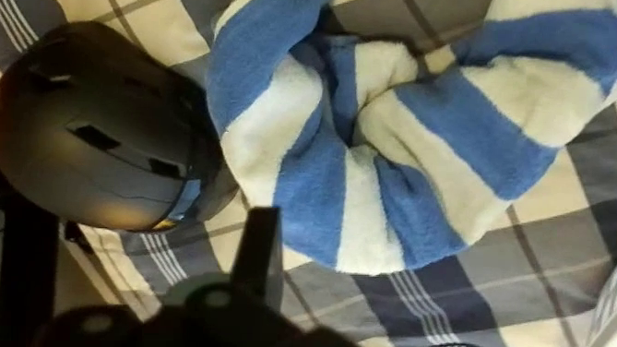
Operator: Could you tell me the width of the dark helmet?
(A) 2311 millimetres (B) 1157 millimetres (C) 290 millimetres (D) 579 millimetres
Robot: (C)
Operator: Out of the blue-and-white striped towel and the dark helmet, which is closer in?
(A) the blue-and-white striped towel (B) the dark helmet
Robot: (A)
